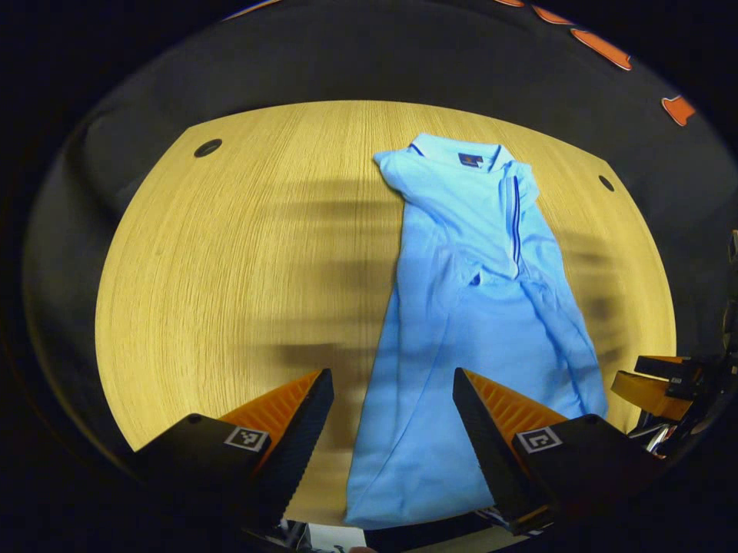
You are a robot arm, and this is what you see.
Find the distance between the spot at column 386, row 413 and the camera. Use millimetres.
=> 192mm
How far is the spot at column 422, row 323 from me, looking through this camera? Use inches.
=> 8.6in
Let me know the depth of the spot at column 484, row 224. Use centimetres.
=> 25.4cm
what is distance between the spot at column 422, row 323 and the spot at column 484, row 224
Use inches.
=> 5.9in
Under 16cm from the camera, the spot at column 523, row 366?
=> no
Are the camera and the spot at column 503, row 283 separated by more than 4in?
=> yes
